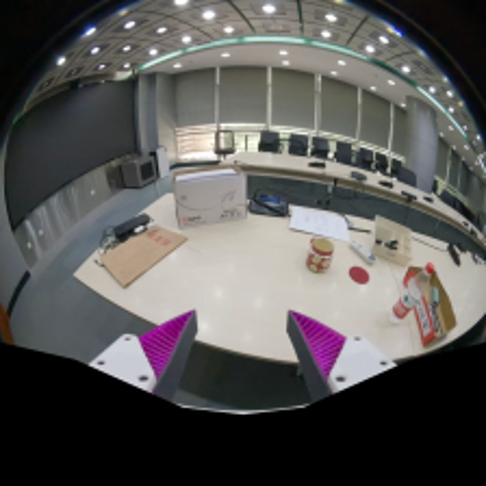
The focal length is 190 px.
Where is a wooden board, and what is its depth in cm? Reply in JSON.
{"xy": [144, 254], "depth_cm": 66.8}
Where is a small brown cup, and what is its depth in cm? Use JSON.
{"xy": [322, 254], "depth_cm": 56.9}
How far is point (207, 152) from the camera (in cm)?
488.6
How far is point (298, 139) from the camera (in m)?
4.149
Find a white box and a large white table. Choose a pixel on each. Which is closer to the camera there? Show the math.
White box: pixel (211, 198), depth: about 78.6 cm
Large white table: pixel (228, 272), depth: about 61.8 cm
Depths: 61.8 < 78.6
Answer: large white table
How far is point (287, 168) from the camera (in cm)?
184.7
